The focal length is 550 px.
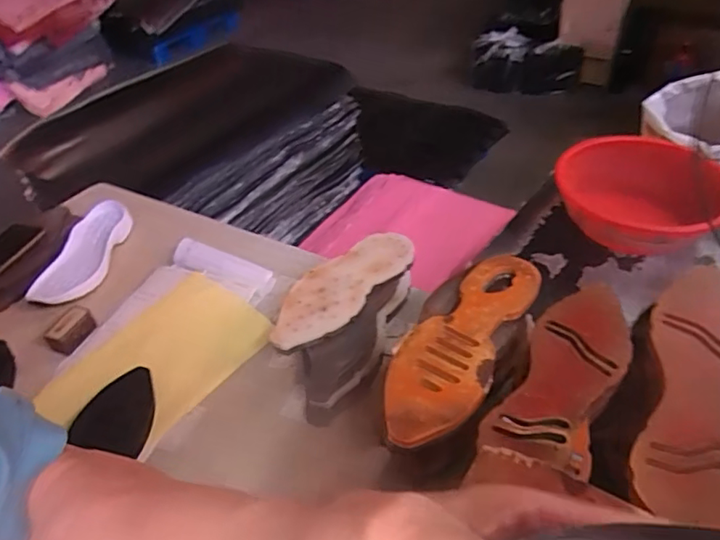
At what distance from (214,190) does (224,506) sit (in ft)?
4.34

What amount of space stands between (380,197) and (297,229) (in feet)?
1.00

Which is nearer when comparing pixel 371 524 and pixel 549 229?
pixel 371 524

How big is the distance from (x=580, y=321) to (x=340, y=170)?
140.7 cm

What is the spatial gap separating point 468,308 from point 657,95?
1.37 metres

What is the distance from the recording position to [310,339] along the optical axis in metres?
0.67

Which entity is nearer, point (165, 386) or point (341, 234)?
point (165, 386)

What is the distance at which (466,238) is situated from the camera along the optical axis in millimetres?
1832

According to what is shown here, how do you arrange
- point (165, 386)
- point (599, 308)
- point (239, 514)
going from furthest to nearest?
point (165, 386)
point (599, 308)
point (239, 514)

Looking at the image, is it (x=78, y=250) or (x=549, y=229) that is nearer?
(x=78, y=250)

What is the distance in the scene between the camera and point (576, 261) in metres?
1.33

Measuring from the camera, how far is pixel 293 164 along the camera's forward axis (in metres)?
1.68

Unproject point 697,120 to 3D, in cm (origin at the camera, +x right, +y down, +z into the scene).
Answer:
(106.0, -47.0, 173.2)

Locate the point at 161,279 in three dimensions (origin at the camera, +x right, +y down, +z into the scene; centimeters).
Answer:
(-32.6, 1.6, 90.7)

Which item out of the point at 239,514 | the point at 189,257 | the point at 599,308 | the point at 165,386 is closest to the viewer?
the point at 239,514

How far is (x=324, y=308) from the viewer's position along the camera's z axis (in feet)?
2.27

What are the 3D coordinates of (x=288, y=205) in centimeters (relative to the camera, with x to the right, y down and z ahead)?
(-22.6, -20.3, 174.4)

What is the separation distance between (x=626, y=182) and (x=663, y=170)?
3.43 inches

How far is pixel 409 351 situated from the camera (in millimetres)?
601

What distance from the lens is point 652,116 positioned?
5.004ft

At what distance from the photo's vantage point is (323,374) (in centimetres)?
66.5

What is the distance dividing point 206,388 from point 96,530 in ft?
1.63

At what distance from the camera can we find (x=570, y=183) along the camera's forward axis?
144.1 cm
